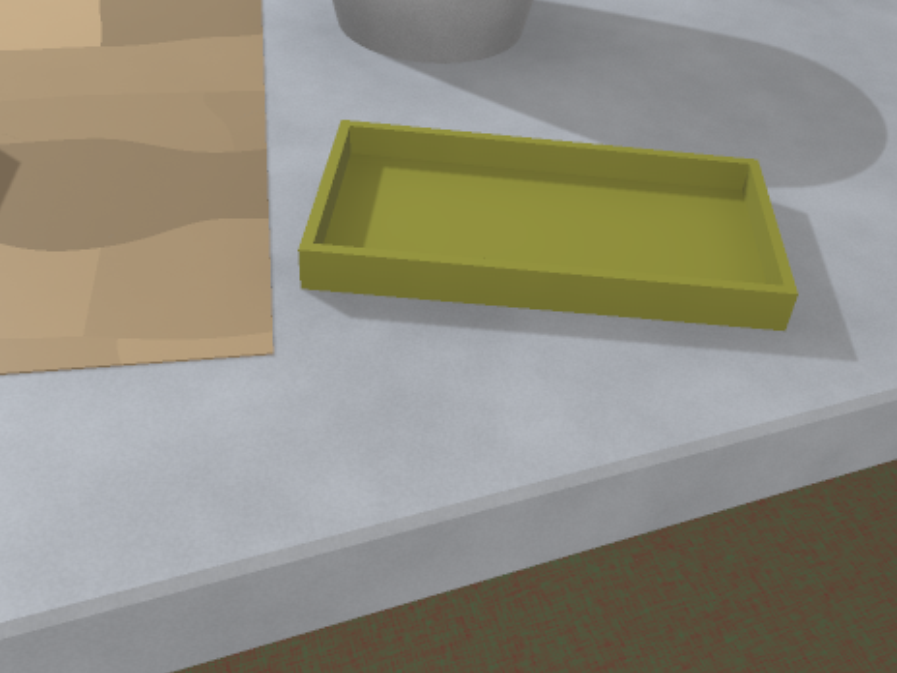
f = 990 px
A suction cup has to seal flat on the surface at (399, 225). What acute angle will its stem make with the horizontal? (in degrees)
roughly 90 degrees
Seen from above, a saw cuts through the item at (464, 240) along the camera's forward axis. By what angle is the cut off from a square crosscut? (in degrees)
roughly 5 degrees
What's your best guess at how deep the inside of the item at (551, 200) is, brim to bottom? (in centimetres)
roughly 0.9 cm
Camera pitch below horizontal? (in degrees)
roughly 42 degrees
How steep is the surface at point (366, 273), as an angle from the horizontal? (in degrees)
roughly 90 degrees
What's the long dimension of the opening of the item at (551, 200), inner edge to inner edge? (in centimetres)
roughly 11.6 cm
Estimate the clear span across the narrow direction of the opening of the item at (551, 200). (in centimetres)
roughly 5.6 cm
